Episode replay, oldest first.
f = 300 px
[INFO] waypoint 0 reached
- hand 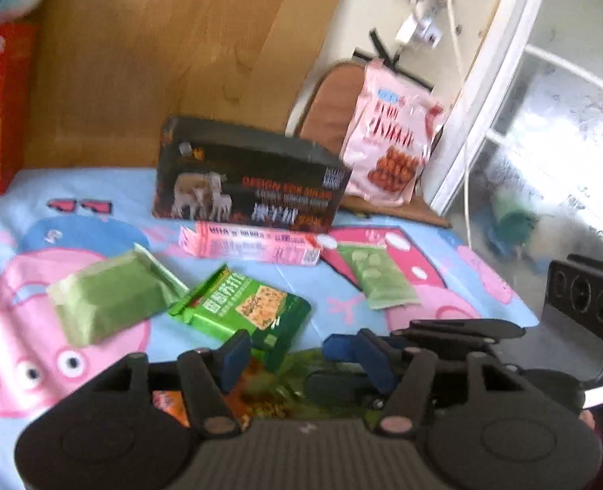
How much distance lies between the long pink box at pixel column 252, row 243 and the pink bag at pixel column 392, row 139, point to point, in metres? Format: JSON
{"value_m": 0.326}
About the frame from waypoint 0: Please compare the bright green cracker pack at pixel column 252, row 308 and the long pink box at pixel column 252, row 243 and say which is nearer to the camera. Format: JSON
{"value": "bright green cracker pack"}
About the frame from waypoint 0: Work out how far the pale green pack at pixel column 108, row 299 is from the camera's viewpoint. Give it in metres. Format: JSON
{"value_m": 0.150}
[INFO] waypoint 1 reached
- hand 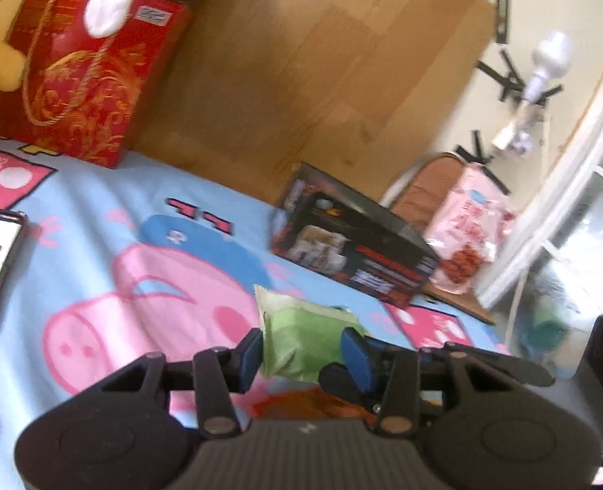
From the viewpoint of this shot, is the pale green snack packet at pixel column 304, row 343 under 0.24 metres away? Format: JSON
{"value": true}
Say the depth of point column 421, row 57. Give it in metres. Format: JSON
{"value_m": 0.368}
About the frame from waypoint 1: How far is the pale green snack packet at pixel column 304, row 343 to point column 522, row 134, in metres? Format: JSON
{"value_m": 0.566}
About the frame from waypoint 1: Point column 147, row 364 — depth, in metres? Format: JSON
{"value_m": 0.082}
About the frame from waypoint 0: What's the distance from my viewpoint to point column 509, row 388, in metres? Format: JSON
{"value_m": 0.066}
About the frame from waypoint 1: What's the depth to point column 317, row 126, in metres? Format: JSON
{"value_m": 0.426}
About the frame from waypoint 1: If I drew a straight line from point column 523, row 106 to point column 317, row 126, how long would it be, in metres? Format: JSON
{"value_m": 0.370}
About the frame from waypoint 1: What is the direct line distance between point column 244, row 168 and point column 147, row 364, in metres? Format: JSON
{"value_m": 0.390}
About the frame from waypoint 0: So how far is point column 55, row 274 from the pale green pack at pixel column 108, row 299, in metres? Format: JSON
{"value_m": 0.072}
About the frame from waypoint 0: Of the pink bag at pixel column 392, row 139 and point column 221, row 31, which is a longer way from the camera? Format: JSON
{"value": "pink bag at pixel column 392, row 139"}
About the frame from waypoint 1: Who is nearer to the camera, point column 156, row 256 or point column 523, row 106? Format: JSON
{"value": "point column 156, row 256"}
